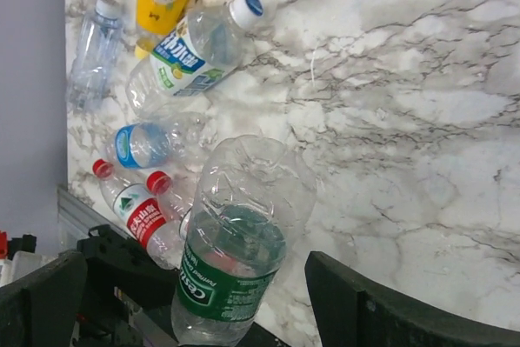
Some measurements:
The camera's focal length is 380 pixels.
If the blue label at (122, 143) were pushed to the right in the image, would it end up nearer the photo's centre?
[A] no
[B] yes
[B] yes
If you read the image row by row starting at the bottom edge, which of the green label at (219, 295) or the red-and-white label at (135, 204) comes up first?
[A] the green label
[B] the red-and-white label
[A] the green label
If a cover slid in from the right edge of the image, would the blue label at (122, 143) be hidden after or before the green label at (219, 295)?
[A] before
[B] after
[B] after
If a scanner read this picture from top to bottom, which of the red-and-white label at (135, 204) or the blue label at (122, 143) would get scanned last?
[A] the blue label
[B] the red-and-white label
[B] the red-and-white label
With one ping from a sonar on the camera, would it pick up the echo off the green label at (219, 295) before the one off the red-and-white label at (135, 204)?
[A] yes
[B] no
[A] yes
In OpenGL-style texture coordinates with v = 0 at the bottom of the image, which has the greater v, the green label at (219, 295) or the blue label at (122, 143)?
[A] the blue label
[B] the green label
[A] the blue label
